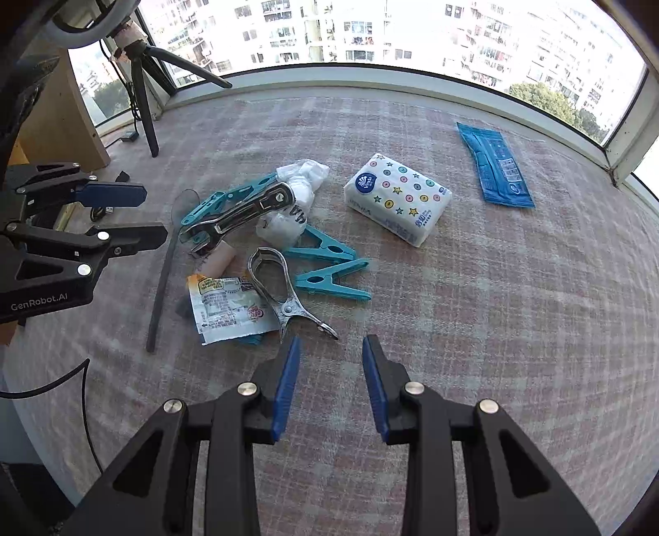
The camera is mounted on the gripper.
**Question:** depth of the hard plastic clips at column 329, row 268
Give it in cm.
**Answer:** 18.3 cm

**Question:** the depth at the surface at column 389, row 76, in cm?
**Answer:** 27.2 cm

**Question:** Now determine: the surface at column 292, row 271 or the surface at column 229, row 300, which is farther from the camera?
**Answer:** The surface at column 292, row 271

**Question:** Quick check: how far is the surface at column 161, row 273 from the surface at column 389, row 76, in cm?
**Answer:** 38.0 cm

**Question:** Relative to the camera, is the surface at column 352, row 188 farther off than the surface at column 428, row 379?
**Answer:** Yes

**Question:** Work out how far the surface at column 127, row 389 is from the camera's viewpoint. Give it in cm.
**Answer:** 16.9 cm

